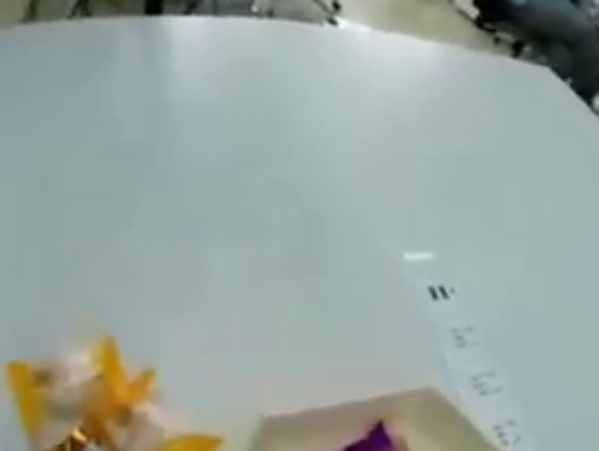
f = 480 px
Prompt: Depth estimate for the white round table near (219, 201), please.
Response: 39.0 centimetres

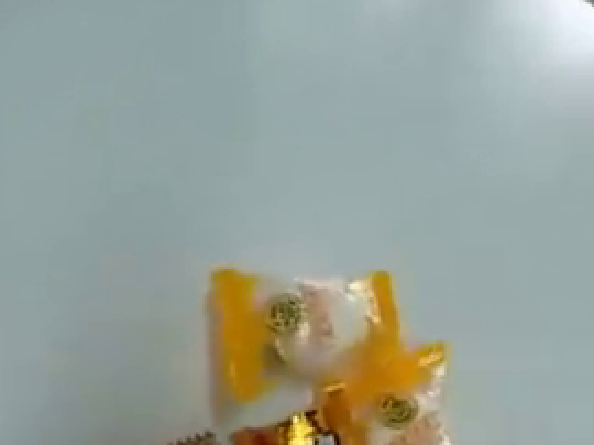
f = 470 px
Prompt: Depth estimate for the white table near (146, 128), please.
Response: 21.1 centimetres

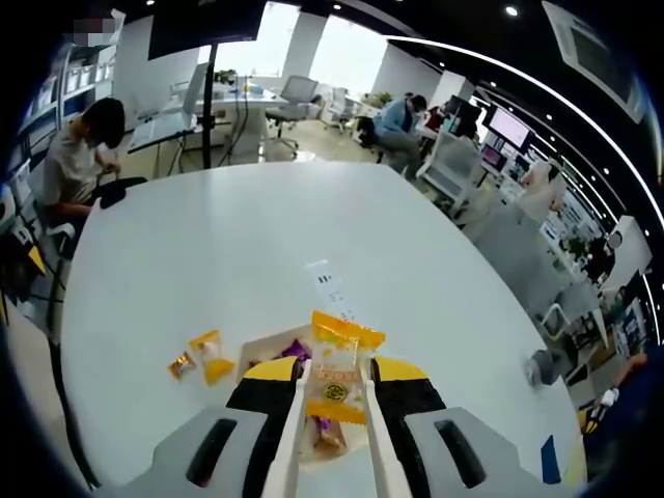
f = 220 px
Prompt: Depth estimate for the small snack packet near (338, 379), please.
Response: 11.5 centimetres

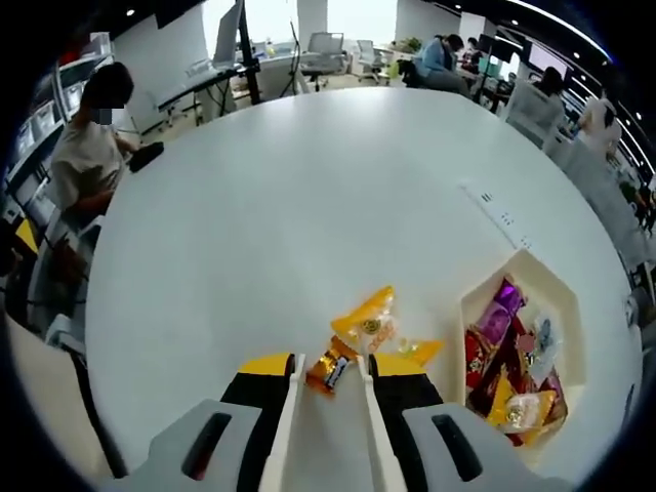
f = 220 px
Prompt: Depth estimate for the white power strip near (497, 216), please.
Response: 22.3 centimetres

